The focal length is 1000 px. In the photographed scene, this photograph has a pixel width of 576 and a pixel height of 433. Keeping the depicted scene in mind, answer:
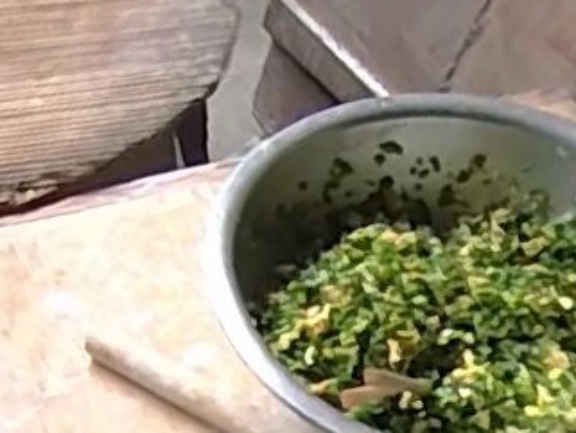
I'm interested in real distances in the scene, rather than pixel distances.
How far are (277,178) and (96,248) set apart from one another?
14.7 centimetres

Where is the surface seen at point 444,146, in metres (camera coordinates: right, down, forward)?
(0.114, -0.049, 0.759)

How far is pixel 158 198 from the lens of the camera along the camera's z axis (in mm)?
792

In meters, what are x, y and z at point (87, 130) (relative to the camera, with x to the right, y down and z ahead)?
(-0.166, -0.069, 0.830)

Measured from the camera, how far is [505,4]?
99.1 cm

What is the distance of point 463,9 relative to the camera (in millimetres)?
1021

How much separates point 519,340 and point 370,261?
0.360ft

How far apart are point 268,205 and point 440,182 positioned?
13.6 centimetres

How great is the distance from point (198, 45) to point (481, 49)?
0.941 ft

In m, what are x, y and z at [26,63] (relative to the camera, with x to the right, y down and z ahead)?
(-0.231, -0.132, 0.893)

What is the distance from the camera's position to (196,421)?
62.9 centimetres

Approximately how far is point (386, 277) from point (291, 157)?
12.8cm

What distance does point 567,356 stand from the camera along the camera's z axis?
663mm

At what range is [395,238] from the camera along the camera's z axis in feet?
2.226

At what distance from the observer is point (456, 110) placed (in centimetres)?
75.4

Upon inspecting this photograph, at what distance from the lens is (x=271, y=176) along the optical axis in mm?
719

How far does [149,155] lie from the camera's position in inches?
32.45
